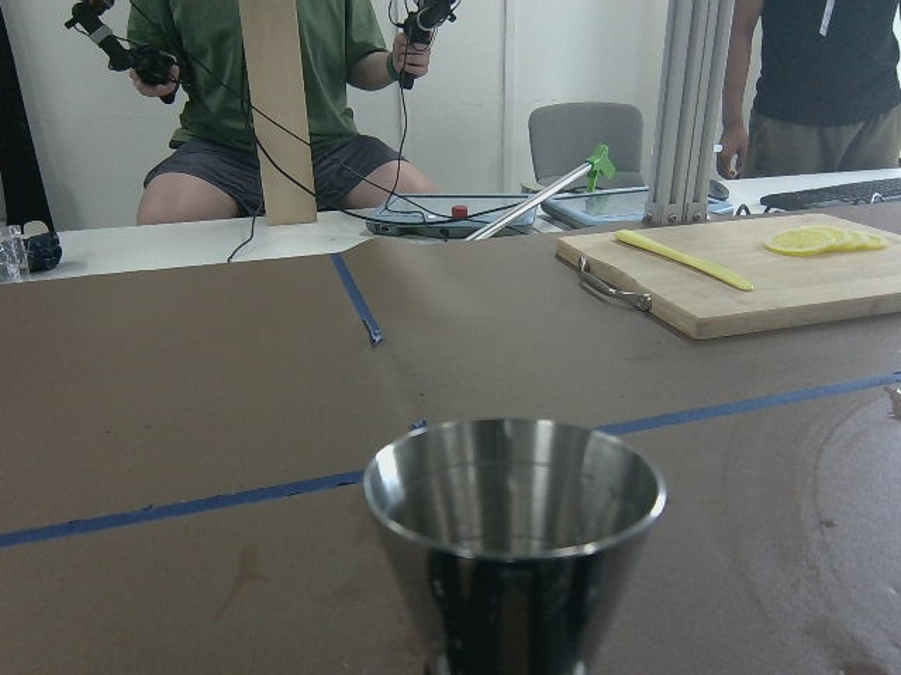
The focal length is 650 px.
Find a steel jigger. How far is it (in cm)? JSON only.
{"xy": [514, 519], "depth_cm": 21.6}
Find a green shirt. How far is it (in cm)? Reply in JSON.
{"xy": [327, 71], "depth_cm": 155.7}
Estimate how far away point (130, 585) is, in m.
0.254
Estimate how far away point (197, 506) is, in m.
0.298
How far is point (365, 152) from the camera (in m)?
1.529
